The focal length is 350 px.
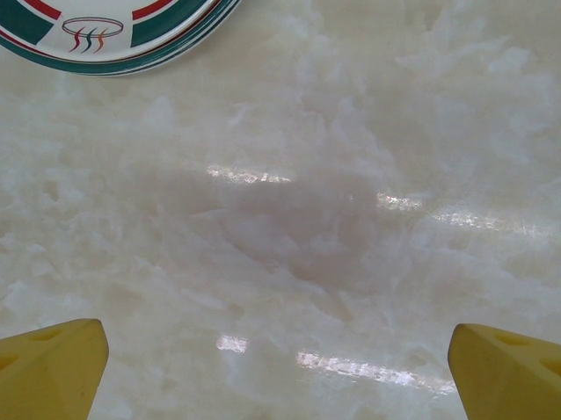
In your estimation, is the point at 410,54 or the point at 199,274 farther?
the point at 199,274

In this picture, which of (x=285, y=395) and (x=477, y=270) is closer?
(x=477, y=270)

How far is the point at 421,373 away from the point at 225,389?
0.132 m

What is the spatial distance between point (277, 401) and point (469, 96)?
0.747 ft

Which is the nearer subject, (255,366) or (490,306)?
(490,306)

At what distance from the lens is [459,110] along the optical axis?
0.643 ft

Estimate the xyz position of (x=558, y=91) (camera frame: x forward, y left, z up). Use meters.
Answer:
(0.190, -0.152, 0.065)

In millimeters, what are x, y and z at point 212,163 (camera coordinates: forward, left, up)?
(214, 42, 29)

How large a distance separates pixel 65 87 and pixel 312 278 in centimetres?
19.8

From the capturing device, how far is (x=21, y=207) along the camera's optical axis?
0.760ft

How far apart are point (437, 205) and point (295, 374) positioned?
0.143 m

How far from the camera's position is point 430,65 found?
0.194m

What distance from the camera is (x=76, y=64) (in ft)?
0.615

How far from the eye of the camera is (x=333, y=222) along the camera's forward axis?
8.39 inches

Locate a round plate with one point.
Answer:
[105, 34]

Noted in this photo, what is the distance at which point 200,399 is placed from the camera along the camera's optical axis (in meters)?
0.242

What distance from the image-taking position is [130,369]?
0.244 metres

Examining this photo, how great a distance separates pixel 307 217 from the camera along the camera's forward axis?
8.43 inches
